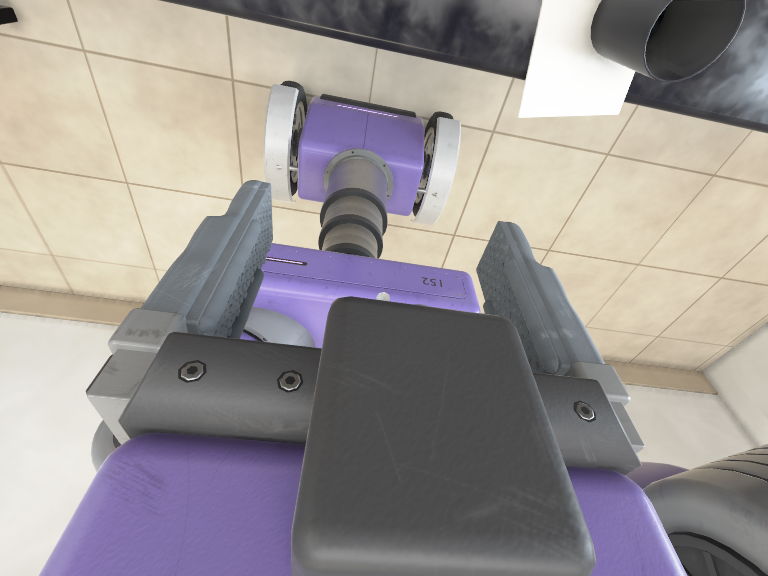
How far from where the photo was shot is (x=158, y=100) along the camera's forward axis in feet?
3.96

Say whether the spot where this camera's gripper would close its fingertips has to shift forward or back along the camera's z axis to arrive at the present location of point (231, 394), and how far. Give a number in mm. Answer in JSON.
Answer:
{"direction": "back", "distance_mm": 92}

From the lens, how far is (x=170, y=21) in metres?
1.06

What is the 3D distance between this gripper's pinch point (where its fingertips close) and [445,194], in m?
0.94

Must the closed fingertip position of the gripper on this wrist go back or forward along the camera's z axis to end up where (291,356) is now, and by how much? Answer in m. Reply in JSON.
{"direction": "back", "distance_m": 0.084}

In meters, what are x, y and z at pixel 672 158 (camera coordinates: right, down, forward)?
(1.080, -0.485, 1.334)

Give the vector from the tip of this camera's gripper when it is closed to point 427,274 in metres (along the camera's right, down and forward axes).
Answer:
(0.064, 0.006, 0.361)

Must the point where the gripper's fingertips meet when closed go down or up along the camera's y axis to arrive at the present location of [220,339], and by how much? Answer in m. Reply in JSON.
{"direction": "down", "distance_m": 0.036}

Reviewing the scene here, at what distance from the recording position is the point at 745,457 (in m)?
0.16

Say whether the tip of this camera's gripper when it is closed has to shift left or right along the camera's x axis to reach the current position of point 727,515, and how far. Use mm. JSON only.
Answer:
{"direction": "right", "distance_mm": 125}

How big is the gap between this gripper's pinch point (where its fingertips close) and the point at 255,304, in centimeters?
35.7

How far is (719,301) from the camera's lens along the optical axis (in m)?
1.84

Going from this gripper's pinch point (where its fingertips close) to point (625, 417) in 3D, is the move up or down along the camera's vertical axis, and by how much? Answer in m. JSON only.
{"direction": "down", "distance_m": 0.058}

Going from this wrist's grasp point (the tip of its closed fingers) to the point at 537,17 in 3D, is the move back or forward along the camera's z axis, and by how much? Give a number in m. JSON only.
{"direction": "forward", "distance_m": 0.304}

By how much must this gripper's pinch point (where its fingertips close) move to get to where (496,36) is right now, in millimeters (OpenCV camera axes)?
(150, -309, 318)

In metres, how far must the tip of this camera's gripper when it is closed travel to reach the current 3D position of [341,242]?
0.55

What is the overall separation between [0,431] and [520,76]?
2.00 metres

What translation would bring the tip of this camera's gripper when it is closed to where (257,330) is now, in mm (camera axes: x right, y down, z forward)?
(-159, 79, 292)

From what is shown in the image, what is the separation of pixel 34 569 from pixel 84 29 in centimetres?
164.3

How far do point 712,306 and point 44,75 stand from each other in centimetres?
301.1
